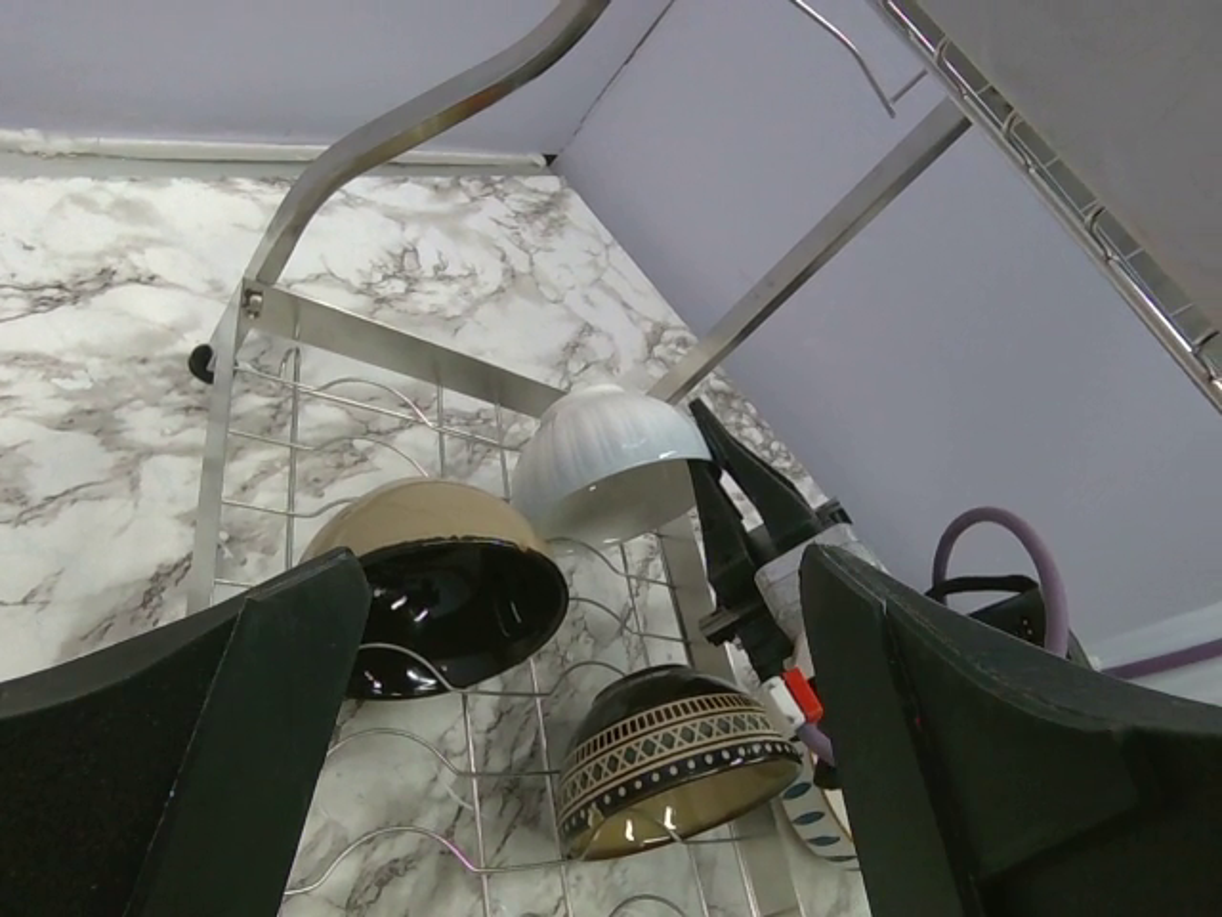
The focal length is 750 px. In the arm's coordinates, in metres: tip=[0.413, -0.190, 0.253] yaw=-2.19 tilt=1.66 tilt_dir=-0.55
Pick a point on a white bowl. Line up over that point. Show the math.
White bowl: at (600, 476)
Going straight down, the gripper lands at: (212, 883)
Gap right in the picture ≈ 0.082 m
Gap up in the picture ≈ 0.163 m
Picture right, in the arm's axes = (cos(yaw), sin(yaw)) = (cos(-2.19), sin(-2.19)) = (-0.580, -0.814)
Picture up, in the arm's axes = (-sin(yaw), cos(yaw)) = (0.814, -0.580)
Move = gap right · picture right + gap up · picture up = 0.082 · (-0.580, -0.814) + 0.163 · (0.814, -0.580) = (0.085, -0.161) m
New position = tip + move = (0.413, -0.190) + (0.085, -0.161) = (0.498, -0.351) m
Distance to move = √(0.085² + (-0.161)²) = 0.182 m
Lined up before the move (within 0.02 m)? 0.182 ≥ 0.02, so no
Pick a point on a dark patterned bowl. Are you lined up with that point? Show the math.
Dark patterned bowl: at (676, 753)
Going straight down, the gripper lands at: (212, 883)
Gap right in the picture ≈ 0.128 m
Gap up in the picture ≈ 0.041 m
Picture right, in the arm's axes = (cos(yaw), sin(yaw)) = (cos(-2.19), sin(-2.19)) = (-0.580, -0.814)
Picture up, in the arm's axes = (-sin(yaw), cos(yaw)) = (0.814, -0.580)
Move = gap right · picture right + gap up · picture up = 0.128 · (-0.580, -0.814) + 0.041 · (0.814, -0.580) = (-0.041, -0.128) m
New position = tip + move = (0.413, -0.190) + (-0.041, -0.128) = (0.372, -0.318) m
Distance to move = √((-0.041)² + (-0.128)²) = 0.134 m
Lined up (within 0.02 m)? 0.134 ≥ 0.02, so no
